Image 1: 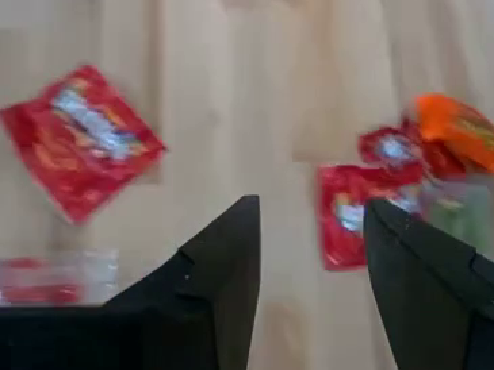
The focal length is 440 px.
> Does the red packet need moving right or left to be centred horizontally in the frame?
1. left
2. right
2
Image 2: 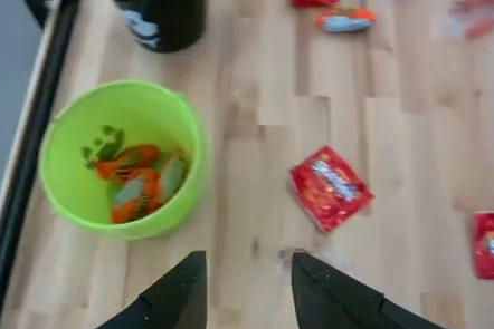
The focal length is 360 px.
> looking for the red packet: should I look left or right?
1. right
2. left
1
